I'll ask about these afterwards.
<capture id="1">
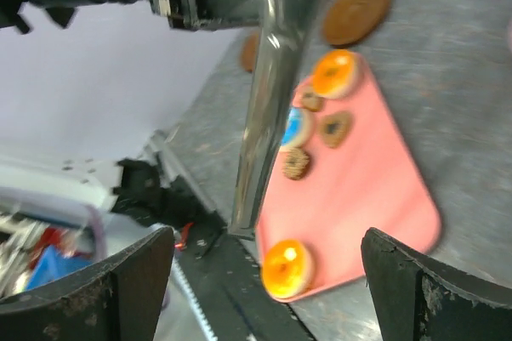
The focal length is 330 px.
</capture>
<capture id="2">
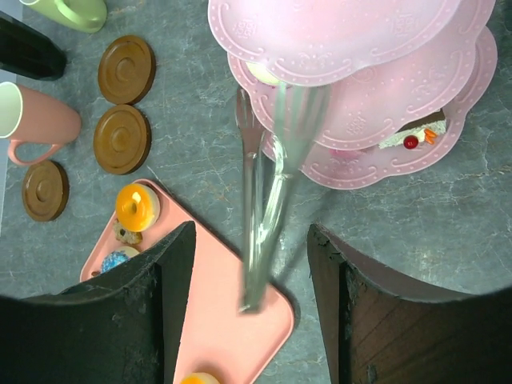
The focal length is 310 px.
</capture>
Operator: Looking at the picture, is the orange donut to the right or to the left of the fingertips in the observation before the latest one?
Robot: right
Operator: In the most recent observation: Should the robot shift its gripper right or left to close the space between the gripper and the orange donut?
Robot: left
